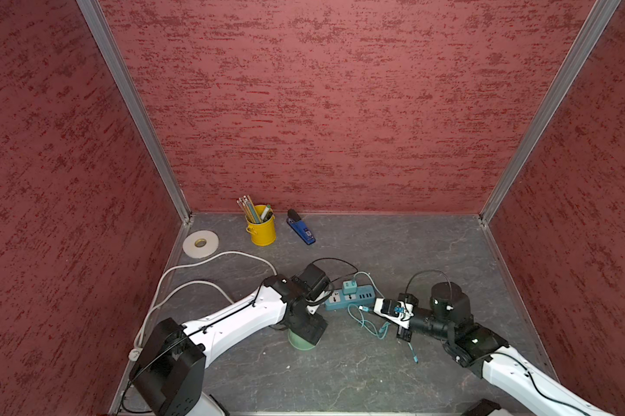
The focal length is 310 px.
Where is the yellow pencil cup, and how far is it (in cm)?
(262, 233), 107.7 cm
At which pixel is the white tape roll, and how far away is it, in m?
(197, 244), 1.131 m
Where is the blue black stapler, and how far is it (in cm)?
(293, 219), 117.6 cm
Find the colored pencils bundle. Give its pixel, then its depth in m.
(245, 201), 1.023 m
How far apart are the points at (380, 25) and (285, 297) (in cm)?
69.0
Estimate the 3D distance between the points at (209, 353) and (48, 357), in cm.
44.8
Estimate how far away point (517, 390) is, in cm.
51.7
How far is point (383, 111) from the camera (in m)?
0.934
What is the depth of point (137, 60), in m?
0.832
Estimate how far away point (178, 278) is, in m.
1.052
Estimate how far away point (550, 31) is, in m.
0.785
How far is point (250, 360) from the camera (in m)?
0.876
